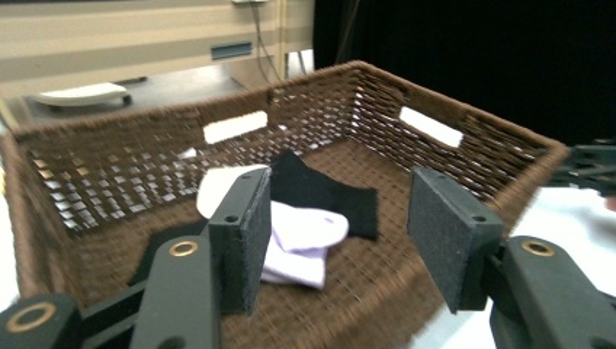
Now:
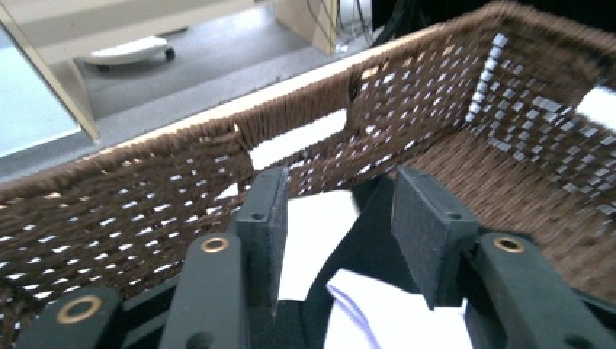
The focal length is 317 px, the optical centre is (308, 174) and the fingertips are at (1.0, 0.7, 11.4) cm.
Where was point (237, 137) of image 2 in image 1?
[197, 116]
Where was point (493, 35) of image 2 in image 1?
[356, 78]
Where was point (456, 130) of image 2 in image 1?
[347, 139]
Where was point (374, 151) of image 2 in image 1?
[286, 144]
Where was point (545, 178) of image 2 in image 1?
[395, 164]
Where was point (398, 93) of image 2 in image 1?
[300, 107]
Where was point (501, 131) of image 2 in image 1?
[370, 138]
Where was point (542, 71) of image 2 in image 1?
[381, 99]
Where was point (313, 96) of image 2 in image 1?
[244, 99]
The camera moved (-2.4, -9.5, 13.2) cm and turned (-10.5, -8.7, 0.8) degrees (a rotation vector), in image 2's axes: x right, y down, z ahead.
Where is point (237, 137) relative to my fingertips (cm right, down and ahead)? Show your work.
Match in image 1: (197, 116)
Lens distortion: small
With the camera's turn undone = (197, 116) rotated by (10.5, 8.7, -0.8) degrees = (243, 58)
Disparity in y = 58 - 137 = -79 px
Pixels from centre = 58 - 174 = -116 px
Depth = (focal length * move down - pixels from centre * move ahead) / disparity = (317 * (-9.5) - (-116) * 13.2) / (-79) = (-3011.5 - (-1531.2)) / (-79) = -1480.3 / (-79) = 18.7 cm
Right of the camera = (x - centre x) * depth / focal length = (237 - 308) * 18.7 / 317 = -4.2 cm
Down from the camera = (y - centre y) * depth / focal length = (137 - 174) * 18.7 / 317 = -2.2 cm
Offset = (right, down, depth) - fingertips = (-4.2, -2.2, 18.7) - (1.0, 0.7, 11.4) = (-5.2, -2.9, 7.3) cm
Between the fingers? no
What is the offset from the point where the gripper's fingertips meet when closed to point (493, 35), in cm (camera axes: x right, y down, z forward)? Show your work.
Match in image 1: (356, 78)
Lens distortion: small
With the camera's turn undone = (356, 78) rotated by (10.5, 8.7, -0.8) degrees = (411, 4)
Disparity in x = 411 - 493 = -82 px
Pixels from centre = 411 - 308 = 103 px
Depth = (focal length * move right - pixels from centre * move ahead) / disparity = (317 * (-2.4) - 103 * 13.2) / (-82) = (-760.8 - 1359.6) / (-82) = -2120.4 / (-82) = 25.9 cm
Right of the camera ≈ 15.3 cm
Down from the camera ≈ -11.5 cm
Offset = (right, down, depth) - fingertips = (15.3, -11.5, 25.9) - (1.0, 0.7, 11.4) = (14.3, -12.2, 14.5) cm
Between the fingers? no
